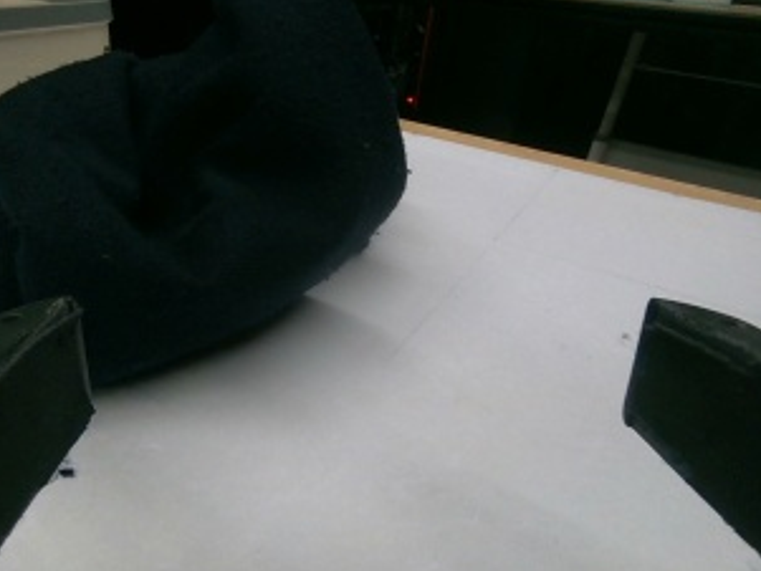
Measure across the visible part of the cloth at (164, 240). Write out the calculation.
True size ≈ 11.7 cm
Edge pixels: (34, 79), (239, 333)
Size in the image = √((239 - 34)² + (333 - 79)²) = 326 px
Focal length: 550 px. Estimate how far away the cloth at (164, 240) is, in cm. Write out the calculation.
Depth = focal length × true size / size in the image = 550 × 11.7 / 326 = 19.7 cm
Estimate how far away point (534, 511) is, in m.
0.162
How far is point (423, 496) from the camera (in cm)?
16.5
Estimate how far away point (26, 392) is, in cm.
7.5
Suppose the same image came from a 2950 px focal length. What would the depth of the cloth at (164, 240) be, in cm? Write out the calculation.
Depth = focal length × true size / size in the image = 2950 × 11.7 / 326 = 105.9 cm
